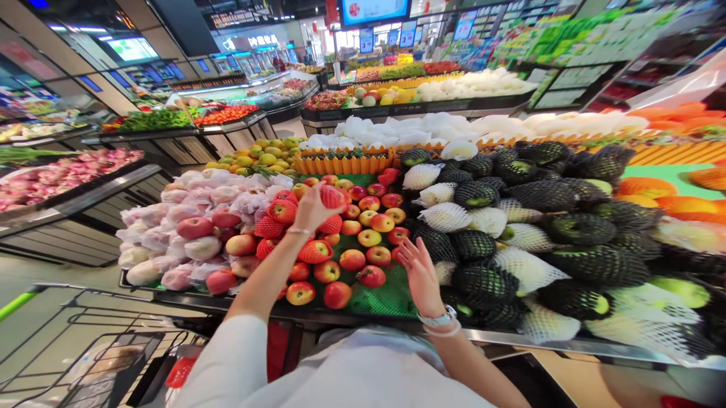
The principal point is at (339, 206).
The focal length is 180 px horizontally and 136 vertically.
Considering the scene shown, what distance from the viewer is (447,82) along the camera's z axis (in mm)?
2067

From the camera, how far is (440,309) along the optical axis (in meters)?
0.288

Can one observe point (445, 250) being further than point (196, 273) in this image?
No

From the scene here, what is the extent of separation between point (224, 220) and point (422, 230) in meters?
0.589

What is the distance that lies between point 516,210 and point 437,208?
7.22 inches

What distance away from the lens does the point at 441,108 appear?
82.59 inches

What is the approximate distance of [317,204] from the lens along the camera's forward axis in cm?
36.4

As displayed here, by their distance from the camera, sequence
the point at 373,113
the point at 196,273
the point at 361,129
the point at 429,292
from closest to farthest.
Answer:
the point at 429,292, the point at 196,273, the point at 361,129, the point at 373,113

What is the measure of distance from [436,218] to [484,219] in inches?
4.01

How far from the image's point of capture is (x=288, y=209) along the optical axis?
19.74 inches

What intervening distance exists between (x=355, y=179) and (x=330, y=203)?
1.398 ft

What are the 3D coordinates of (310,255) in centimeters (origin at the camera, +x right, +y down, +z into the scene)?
(-7.2, 16.2, 44.7)

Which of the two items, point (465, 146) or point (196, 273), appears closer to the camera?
point (196, 273)

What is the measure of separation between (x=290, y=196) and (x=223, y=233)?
269 mm

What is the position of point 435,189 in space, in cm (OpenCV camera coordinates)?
(26.8, -6.2, 49.7)

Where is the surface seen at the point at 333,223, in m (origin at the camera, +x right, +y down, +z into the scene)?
(-0.015, 0.063, 0.513)

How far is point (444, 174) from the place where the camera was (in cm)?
52.5

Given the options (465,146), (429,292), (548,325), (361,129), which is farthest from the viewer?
(361,129)

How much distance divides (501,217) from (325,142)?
2.729ft

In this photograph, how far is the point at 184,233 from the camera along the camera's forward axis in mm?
525

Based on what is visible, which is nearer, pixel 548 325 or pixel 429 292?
pixel 429 292

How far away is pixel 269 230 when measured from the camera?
0.507 m

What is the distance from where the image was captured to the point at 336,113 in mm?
2246
